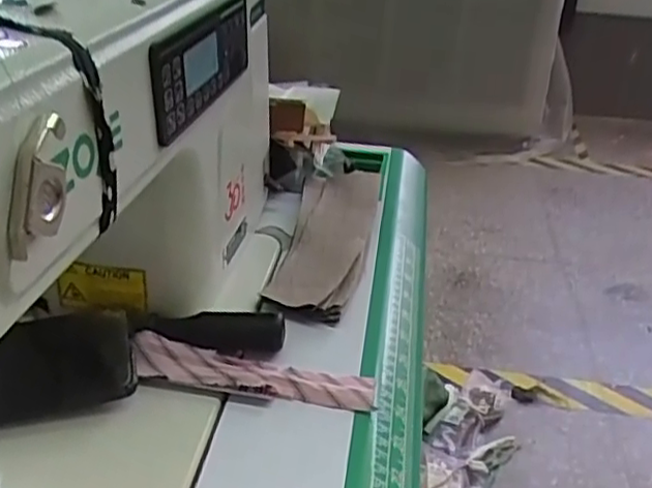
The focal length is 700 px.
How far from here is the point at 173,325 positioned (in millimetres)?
445

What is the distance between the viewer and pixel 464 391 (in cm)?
146.8

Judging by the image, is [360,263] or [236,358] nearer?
[236,358]

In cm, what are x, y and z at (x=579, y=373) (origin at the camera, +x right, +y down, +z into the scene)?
(61.0, 31.3, 167.7)

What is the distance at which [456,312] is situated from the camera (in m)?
1.799

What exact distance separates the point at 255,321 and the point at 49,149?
218mm

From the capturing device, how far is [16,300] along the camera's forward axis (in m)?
0.248

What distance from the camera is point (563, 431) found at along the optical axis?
4.803ft

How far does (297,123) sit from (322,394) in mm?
303

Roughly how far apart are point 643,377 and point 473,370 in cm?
40.8

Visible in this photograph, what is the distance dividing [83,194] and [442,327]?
152.0cm

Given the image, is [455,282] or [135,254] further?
[455,282]

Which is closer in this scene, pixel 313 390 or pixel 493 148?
pixel 313 390

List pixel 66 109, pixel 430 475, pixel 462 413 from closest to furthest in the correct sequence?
1. pixel 66 109
2. pixel 430 475
3. pixel 462 413

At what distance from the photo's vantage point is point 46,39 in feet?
0.876

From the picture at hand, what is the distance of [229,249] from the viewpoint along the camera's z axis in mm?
517

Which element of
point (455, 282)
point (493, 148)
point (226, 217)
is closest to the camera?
point (226, 217)

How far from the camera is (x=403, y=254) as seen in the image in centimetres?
57.4

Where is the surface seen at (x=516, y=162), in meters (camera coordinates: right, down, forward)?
(0.728, -0.310, 2.651)

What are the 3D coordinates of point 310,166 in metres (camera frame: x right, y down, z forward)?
(-0.014, -0.072, 0.651)

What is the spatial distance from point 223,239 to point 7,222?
260 mm

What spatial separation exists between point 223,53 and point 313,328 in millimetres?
191

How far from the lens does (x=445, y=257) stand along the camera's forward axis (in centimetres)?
206.7
